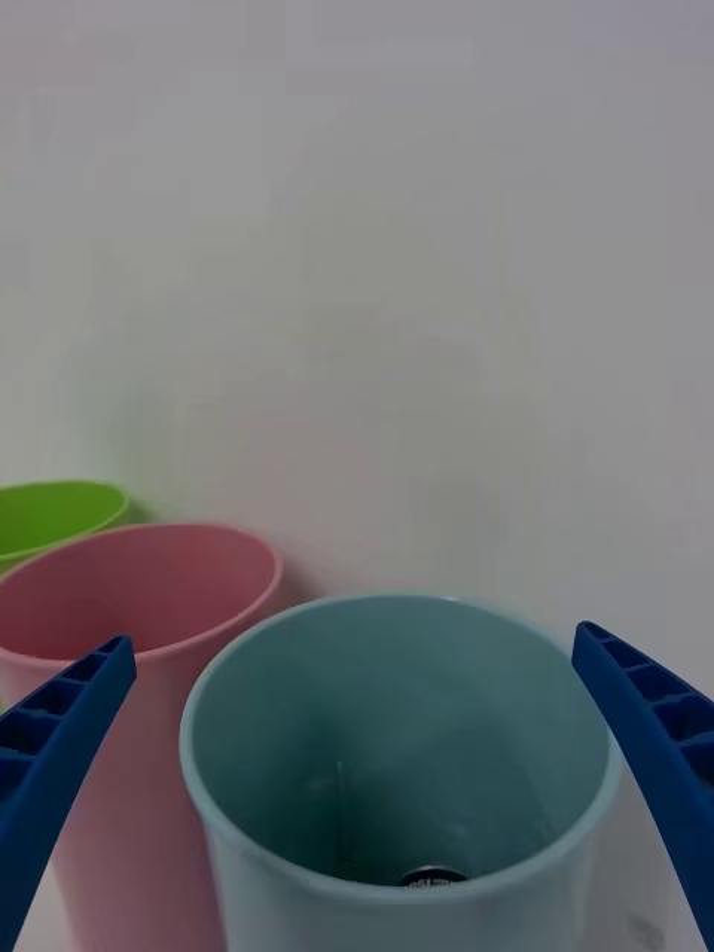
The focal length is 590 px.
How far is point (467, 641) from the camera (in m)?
0.29
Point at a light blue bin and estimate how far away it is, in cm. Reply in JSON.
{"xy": [296, 876], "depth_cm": 16.0}
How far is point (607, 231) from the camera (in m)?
0.23
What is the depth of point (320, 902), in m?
0.16
